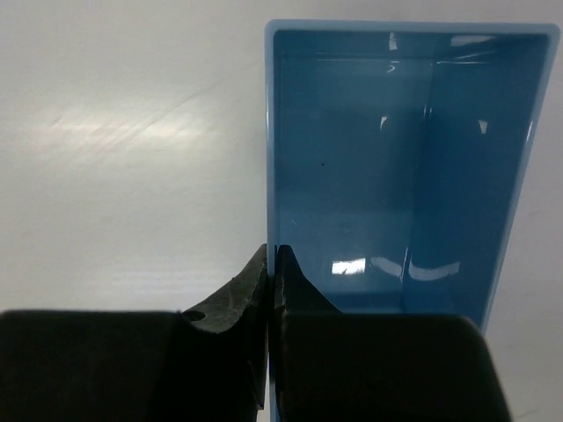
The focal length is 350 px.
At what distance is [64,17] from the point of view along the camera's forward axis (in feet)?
0.531

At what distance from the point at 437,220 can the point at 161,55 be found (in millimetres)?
162

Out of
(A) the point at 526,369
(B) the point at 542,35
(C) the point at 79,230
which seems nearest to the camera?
(B) the point at 542,35

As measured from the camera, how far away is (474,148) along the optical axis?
5.88 inches

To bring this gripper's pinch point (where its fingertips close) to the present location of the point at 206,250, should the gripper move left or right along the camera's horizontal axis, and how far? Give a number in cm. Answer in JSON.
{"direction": "left", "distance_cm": 4.3}

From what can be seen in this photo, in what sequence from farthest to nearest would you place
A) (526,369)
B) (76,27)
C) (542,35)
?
(526,369) → (76,27) → (542,35)

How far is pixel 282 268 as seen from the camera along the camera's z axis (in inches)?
4.35

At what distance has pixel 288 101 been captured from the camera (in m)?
0.179

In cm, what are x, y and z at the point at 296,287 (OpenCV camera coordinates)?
(0.2, 2.2, 9.4)

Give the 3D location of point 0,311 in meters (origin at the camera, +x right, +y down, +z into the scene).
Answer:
(-0.175, 0.063, 0.207)

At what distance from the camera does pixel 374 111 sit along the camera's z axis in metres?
0.182

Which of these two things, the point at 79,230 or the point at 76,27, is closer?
the point at 76,27

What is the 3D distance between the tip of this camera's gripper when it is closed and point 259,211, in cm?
5.1

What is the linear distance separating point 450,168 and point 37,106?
20.9 centimetres

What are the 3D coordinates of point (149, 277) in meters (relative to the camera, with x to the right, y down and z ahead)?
(-0.083, 0.041, 0.206)

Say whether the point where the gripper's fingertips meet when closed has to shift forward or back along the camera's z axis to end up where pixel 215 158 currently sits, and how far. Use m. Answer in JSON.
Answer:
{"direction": "forward", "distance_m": 0.036}

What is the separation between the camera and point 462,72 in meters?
0.154

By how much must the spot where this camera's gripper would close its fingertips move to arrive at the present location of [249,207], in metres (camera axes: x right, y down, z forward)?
(-0.017, -0.019, 0.046)

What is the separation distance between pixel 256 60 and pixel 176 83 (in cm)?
4.2

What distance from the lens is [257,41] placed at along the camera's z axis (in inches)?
6.64

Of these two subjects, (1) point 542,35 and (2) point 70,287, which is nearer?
(1) point 542,35

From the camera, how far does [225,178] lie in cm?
18.9

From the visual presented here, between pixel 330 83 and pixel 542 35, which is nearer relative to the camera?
pixel 542 35

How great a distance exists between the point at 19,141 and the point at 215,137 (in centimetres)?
10.2

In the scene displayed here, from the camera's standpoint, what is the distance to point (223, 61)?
171mm

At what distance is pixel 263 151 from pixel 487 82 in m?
0.107

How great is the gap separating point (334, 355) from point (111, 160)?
0.186 m
